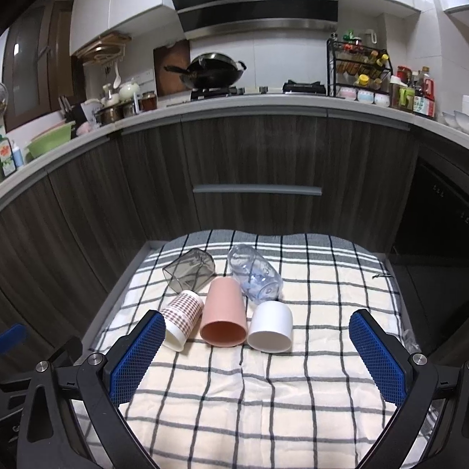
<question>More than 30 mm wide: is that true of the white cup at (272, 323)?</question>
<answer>Yes.</answer>
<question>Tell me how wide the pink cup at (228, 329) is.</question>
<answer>66 mm.</answer>
